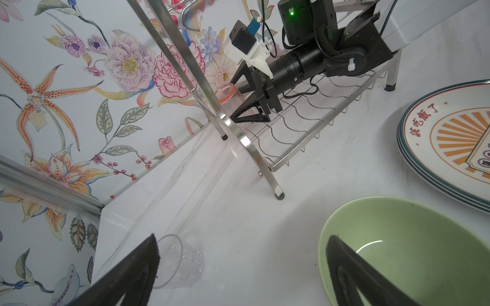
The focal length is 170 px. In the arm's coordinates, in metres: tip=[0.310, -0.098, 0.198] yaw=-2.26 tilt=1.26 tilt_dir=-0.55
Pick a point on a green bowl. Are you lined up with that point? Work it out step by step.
Green bowl: at (424, 252)
Going straight down, the gripper lands at: (299, 292)
Offset right in the picture: about 0.124 m
Offset up in the picture: about 0.014 m
Picture right, in the arm's axes = (cos(yaw), sin(yaw)) = (cos(-2.26), sin(-2.26)) = (-0.636, -0.772)
Picture up, in the arm's axes = (-sin(yaw), cos(yaw)) = (0.772, -0.636)
Move = offset right * picture right + offset up * picture up = 0.124 * (-0.636, -0.772) + 0.014 * (0.772, -0.636) = (-0.068, -0.105) m
Goal = tip + move = (0.310, -0.098) + (-0.068, -0.105) = (0.242, -0.203) m
Length of the move = sqrt((-0.068)^2 + (-0.105)^2) = 0.125 m
Lined up (within 0.02 m)? 0.125 >= 0.02, so no
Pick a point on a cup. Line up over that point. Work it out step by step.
Cup: at (181, 267)
Going straight down, the gripper lands at: (299, 292)
Offset right in the picture: about -0.144 m
Offset up in the picture: about 0.027 m
Picture right, in the arm's axes = (cos(yaw), sin(yaw)) = (cos(-2.26), sin(-2.26)) = (-0.636, -0.772)
Picture up, in the arm's axes = (-sin(yaw), cos(yaw)) = (0.772, -0.636)
Move = offset right * picture right + offset up * picture up = -0.144 * (-0.636, -0.772) + 0.027 * (0.772, -0.636) = (0.112, 0.094) m
Goal = tip + move = (0.310, -0.098) + (0.112, 0.094) = (0.422, -0.004) m
Length of the move = sqrt(0.112^2 + 0.094^2) = 0.146 m
Lined up to begin with (within 0.02 m)? 0.146 >= 0.02, so no
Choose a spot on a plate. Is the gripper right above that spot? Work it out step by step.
Plate: at (443, 136)
Going straight down, the gripper lands at: (299, 292)
Offset right in the picture: about 0.241 m
Offset up in the picture: about 0.151 m
Picture right, in the arm's axes = (cos(yaw), sin(yaw)) = (cos(-2.26), sin(-2.26)) = (-0.636, -0.772)
Picture up, in the arm's axes = (-sin(yaw), cos(yaw)) = (0.772, -0.636)
Move = offset right * picture right + offset up * picture up = 0.241 * (-0.636, -0.772) + 0.151 * (0.772, -0.636) = (-0.037, -0.282) m
Goal = tip + move = (0.310, -0.098) + (-0.037, -0.282) = (0.273, -0.380) m
Length of the move = sqrt((-0.037)^2 + (-0.282)^2) = 0.284 m
Lined up (within 0.02 m)? 0.284 >= 0.02, so no
